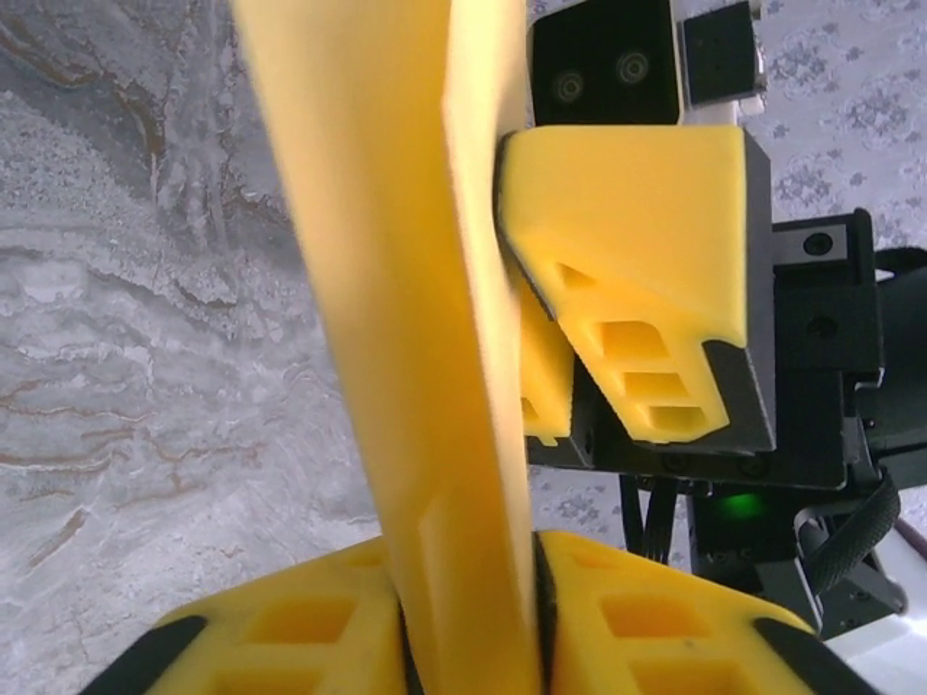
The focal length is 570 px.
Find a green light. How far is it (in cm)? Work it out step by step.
Position in the image: (748, 506)
Edges: (722, 509), (764, 503)
Span in the image = √((764 - 722)² + (509 - 503)²) = 42 px
Actual span ≈ 1.5 cm
Depth = focal length × actual span / span in the image = 570 × 1.5 / 42 = 20.4 cm
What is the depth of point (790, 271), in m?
0.14
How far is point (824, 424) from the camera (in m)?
0.12
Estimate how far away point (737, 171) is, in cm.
7.9
